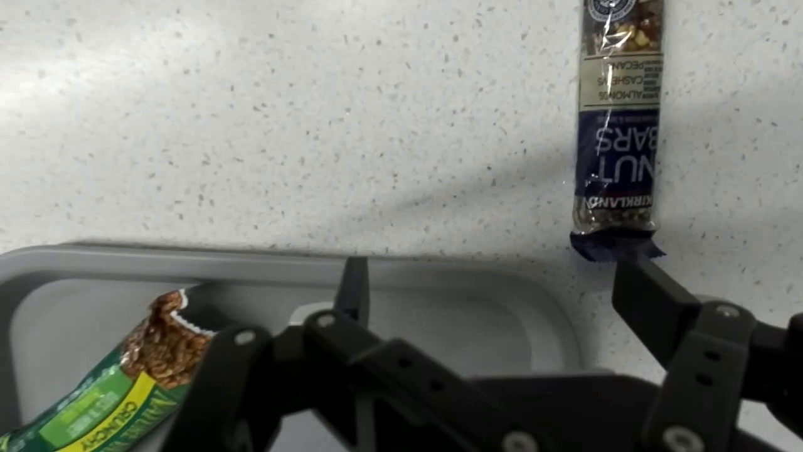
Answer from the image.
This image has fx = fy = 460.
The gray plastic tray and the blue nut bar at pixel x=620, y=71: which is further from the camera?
the gray plastic tray
